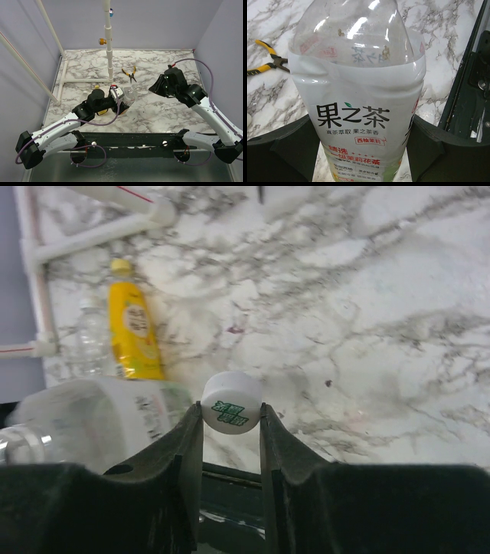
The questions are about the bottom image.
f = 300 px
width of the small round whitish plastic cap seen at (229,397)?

2.8 cm

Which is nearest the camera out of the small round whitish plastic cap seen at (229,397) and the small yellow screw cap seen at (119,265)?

Pretty sure it's the small round whitish plastic cap.

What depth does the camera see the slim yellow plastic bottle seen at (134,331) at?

Depth: 44.5 cm.

